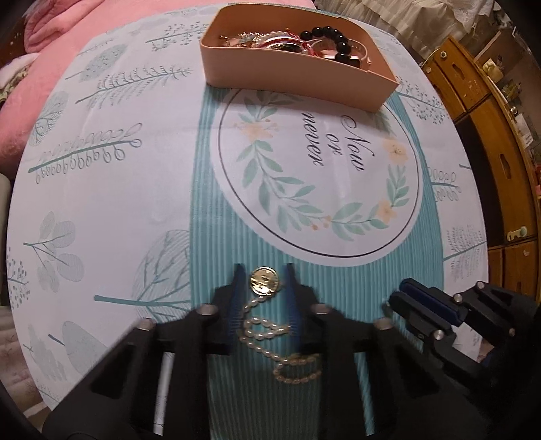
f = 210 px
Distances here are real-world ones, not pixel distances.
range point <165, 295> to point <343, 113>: 8.4 inches
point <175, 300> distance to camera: 4.8 inches
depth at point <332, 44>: 7.0 inches
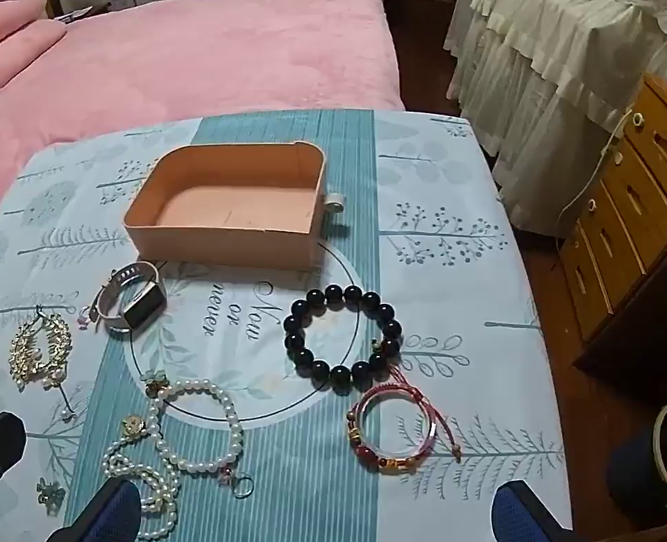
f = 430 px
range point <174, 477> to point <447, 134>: 19.6 inches
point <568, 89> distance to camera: 36.5 inches
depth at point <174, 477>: 10.1 inches
